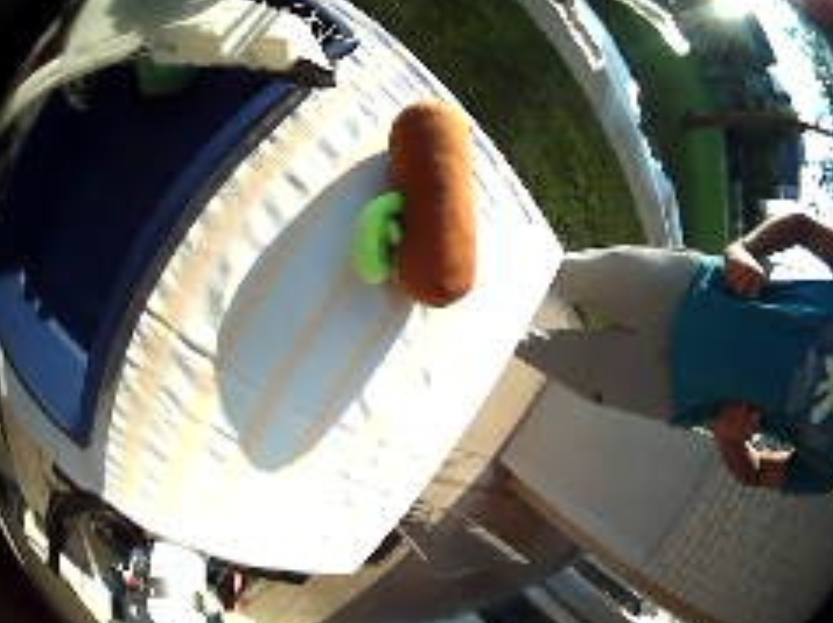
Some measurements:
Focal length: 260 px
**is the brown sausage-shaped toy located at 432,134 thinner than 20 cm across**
yes

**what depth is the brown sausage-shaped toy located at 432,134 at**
202 mm

